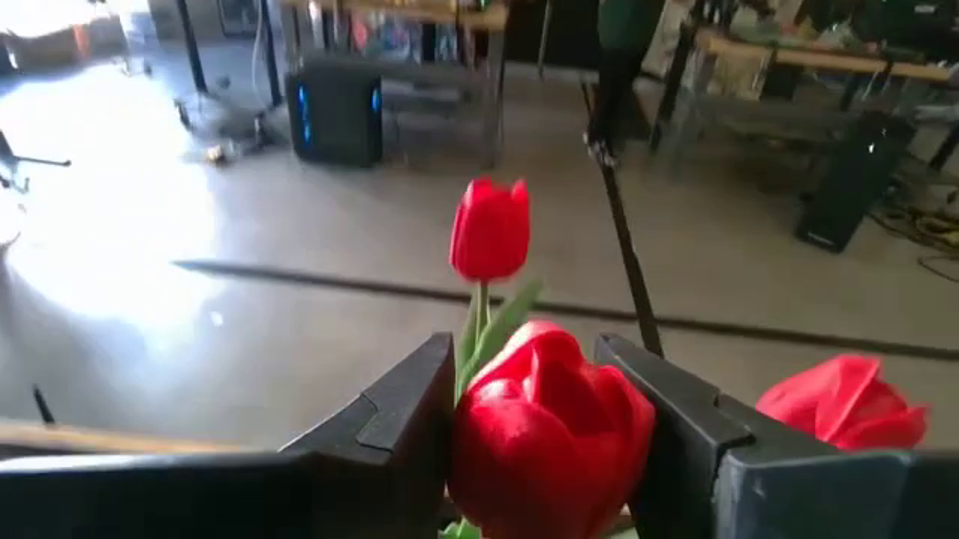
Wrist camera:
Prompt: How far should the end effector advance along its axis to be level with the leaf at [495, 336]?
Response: 10.6cm

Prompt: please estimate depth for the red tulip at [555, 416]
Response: 7.6cm

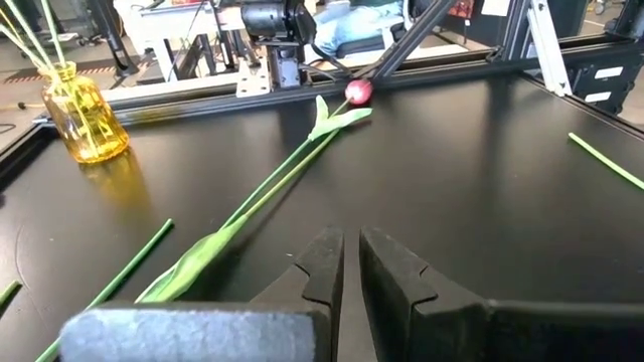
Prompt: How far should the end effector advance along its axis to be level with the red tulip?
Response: 37.9cm

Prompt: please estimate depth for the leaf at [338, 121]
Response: 40.5cm

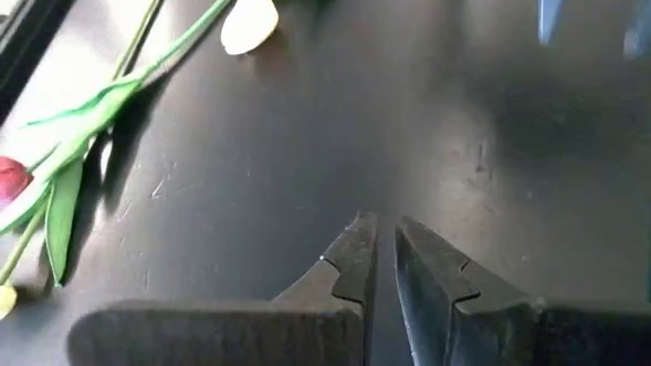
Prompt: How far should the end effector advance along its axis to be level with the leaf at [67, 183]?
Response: 12.5cm

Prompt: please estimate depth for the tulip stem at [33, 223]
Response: 23.0cm

